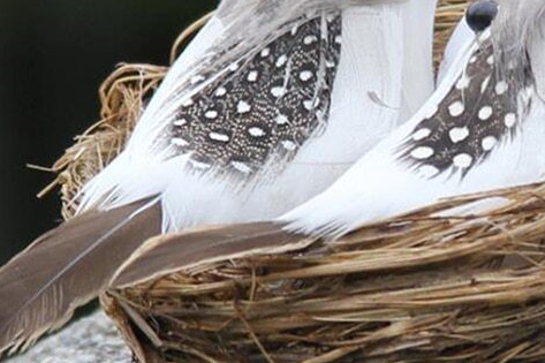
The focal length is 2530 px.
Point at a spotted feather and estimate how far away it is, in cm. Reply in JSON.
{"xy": [260, 104], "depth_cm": 41.0}
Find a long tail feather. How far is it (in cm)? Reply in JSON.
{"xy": [47, 285], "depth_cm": 37.8}
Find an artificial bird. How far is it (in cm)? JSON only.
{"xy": [239, 114], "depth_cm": 40.8}
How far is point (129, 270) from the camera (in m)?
0.370
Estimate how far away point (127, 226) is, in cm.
38.7
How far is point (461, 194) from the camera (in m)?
0.382
